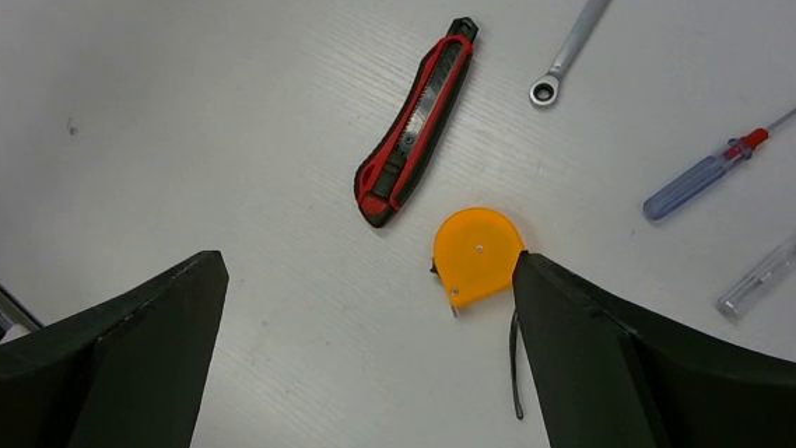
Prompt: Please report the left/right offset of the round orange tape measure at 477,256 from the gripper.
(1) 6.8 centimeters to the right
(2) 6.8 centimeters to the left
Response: 1

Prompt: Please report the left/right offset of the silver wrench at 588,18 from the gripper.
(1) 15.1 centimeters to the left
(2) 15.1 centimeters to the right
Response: 2

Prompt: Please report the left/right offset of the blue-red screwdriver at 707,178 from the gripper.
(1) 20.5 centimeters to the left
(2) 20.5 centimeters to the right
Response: 2

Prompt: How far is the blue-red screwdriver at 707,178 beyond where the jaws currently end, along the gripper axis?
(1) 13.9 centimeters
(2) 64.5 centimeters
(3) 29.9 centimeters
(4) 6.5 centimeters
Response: 1

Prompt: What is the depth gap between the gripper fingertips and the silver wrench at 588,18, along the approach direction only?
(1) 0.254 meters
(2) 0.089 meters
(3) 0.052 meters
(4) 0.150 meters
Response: 1

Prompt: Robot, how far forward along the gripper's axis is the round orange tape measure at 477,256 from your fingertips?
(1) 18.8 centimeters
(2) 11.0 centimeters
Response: 2

